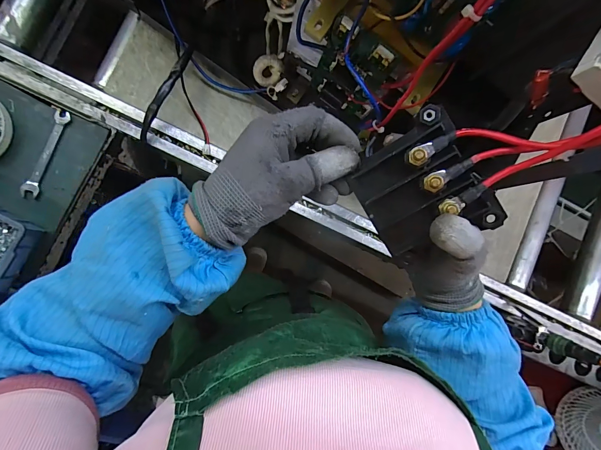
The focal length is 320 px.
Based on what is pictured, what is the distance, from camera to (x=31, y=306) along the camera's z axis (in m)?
0.236

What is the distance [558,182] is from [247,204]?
2.024 feet

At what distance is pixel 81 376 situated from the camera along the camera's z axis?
0.227 meters

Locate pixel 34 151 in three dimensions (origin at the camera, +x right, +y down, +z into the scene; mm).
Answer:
(-353, -98, 428)

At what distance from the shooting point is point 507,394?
0.286 meters

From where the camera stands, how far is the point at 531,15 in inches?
10.39

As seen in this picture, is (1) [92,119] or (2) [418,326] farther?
(1) [92,119]

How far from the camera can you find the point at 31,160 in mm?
428

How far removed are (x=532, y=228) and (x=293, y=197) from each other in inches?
21.43

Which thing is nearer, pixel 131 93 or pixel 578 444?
pixel 131 93

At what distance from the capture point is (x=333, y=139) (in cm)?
24.5

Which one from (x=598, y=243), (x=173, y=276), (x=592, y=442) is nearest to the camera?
(x=173, y=276)

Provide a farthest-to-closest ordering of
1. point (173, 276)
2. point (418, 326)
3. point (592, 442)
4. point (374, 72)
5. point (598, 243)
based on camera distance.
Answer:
point (592, 442) → point (598, 243) → point (374, 72) → point (418, 326) → point (173, 276)

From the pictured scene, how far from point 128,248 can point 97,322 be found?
0.191 feet

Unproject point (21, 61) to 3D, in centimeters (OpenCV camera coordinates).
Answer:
(-39.3, -23.1, 45.5)

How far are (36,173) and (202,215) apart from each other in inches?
14.07

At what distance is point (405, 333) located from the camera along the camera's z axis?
1.027 feet

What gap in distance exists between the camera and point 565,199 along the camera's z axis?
2.708ft

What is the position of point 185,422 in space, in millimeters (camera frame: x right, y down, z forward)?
(-64, 109, 178)

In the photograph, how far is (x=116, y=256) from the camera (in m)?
0.220

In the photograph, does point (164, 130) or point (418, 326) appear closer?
point (418, 326)

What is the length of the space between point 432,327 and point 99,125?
481mm

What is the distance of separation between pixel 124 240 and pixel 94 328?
6.8cm
